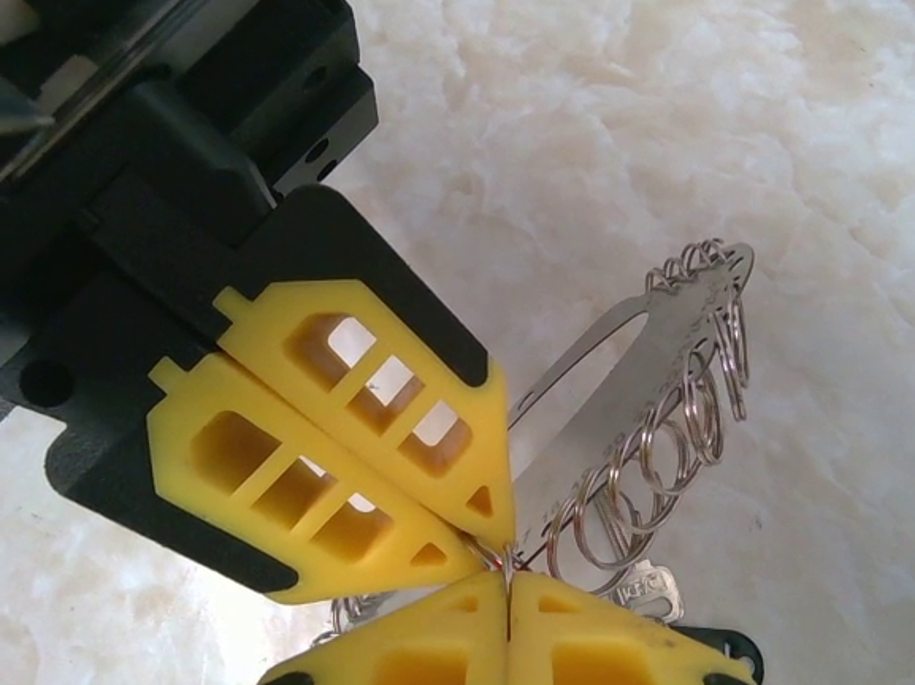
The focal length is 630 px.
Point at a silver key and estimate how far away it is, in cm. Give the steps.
Pixel: (654, 590)
Edge pixels: (624, 579), (680, 600)
Apparent size = sqrt((680 - 624)**2 + (600 - 579)**2) = 60 px
Physical size ~ 2.1 cm
Depth = focal length * physical size / apparent size = 630 * 2.1 / 60 = 22.1 cm
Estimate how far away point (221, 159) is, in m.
0.078
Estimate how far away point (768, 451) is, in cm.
23.8
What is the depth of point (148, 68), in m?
0.082
